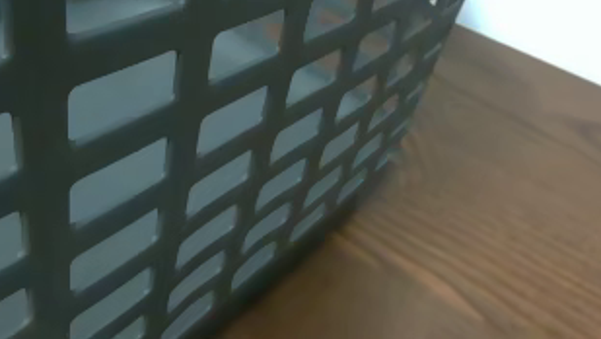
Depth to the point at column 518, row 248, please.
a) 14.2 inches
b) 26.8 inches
a) 14.2 inches

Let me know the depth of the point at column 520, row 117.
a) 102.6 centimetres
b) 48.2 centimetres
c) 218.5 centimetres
b) 48.2 centimetres

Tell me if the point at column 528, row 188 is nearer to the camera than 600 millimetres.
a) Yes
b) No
a) Yes

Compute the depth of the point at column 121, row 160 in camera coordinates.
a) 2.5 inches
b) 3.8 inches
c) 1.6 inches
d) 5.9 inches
d) 5.9 inches

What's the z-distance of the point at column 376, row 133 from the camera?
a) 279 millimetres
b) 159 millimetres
a) 279 millimetres

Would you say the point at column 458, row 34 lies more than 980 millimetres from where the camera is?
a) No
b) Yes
a) No

